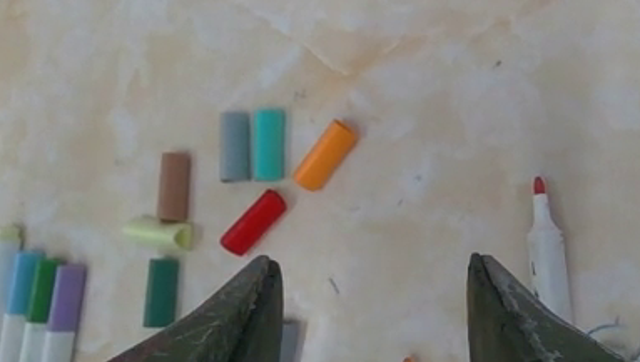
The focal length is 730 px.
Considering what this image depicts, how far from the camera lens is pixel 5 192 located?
0.39m

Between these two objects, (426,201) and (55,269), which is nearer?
(426,201)

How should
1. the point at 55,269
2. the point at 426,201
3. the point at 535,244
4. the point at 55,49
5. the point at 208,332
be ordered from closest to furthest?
1. the point at 208,332
2. the point at 535,244
3. the point at 426,201
4. the point at 55,269
5. the point at 55,49

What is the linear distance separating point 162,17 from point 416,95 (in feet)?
0.45

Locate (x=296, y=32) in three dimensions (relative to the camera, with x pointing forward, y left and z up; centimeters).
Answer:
(32.0, 0.9, 6.5)

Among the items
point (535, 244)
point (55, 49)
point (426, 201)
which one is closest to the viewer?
point (535, 244)

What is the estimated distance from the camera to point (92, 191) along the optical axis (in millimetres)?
363

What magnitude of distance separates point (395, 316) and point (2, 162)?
9.09 inches

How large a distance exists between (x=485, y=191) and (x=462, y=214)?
0.01 meters

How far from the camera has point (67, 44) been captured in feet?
1.25

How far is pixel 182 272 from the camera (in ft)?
1.09

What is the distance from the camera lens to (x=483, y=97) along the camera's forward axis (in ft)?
0.91

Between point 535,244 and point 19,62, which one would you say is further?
point 19,62

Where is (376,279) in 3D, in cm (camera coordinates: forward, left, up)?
(29.0, -2.4, -3.9)

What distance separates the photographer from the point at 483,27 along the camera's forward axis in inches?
11.05

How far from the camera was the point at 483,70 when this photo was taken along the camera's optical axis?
0.914 ft

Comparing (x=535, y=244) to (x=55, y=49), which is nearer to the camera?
(x=535, y=244)

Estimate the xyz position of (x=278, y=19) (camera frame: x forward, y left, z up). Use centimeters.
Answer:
(32.5, 1.7, 7.2)

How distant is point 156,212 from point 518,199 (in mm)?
168

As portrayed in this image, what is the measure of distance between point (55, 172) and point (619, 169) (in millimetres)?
269

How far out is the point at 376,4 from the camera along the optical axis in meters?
0.30

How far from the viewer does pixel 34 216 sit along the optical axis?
0.38 metres

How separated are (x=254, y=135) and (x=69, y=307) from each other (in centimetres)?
12.6
